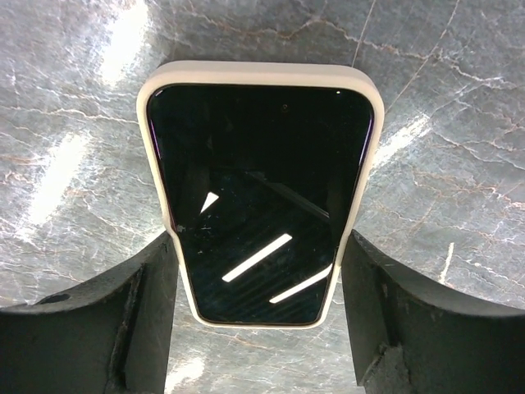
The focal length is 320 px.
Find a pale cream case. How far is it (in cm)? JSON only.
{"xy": [257, 198], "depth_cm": 12.1}
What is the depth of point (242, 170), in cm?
11.2
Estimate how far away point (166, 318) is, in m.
0.12
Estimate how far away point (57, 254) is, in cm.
16.0
